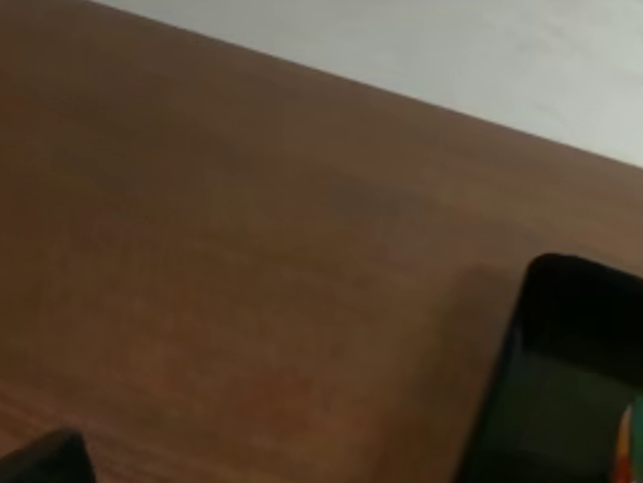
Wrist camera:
farther from camera (the spot at x=321, y=338 vs the spot at x=151, y=211)	The spot at x=151, y=211.
nearer item, the spot at x=481, y=63 vs the spot at x=541, y=214	The spot at x=541, y=214.
the spot at x=321, y=338 ↔ the spot at x=151, y=211 distance	5.4 inches.
Euclidean the spot at x=5, y=249–the spot at x=118, y=65	9.8 inches.
